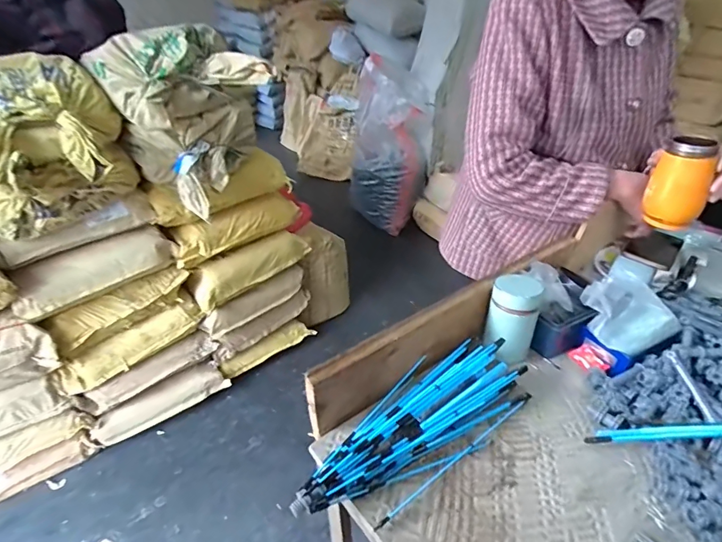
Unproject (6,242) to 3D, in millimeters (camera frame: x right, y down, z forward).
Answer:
(-843, -68, 999)

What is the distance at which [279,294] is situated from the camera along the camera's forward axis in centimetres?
152.3

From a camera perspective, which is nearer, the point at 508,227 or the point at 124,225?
the point at 508,227

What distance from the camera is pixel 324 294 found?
1752 mm

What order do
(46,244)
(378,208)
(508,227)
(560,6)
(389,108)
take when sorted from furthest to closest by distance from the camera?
(378,208) → (389,108) → (46,244) → (508,227) → (560,6)

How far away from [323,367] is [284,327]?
3.882 feet

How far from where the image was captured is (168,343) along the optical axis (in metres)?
1.323

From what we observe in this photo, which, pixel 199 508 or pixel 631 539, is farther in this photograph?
pixel 199 508

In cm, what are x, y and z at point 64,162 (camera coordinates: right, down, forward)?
(-69.7, -25.6, 99.0)

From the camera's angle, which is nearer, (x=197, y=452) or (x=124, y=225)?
(x=124, y=225)

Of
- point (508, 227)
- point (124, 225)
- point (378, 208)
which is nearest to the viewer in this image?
point (508, 227)

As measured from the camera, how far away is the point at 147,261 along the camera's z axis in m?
1.207

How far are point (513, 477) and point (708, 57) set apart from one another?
2.630m

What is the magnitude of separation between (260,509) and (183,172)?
37.06 inches

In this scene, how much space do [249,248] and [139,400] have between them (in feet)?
1.906

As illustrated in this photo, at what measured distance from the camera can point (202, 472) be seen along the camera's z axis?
1268mm

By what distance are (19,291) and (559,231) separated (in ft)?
4.007

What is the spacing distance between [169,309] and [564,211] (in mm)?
1132

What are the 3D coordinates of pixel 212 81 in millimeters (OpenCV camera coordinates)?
(-405, -517, 1148)

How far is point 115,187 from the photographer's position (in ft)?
3.546

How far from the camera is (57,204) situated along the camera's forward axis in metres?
0.983

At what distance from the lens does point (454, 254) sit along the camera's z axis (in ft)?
2.761

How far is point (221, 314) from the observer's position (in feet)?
4.540
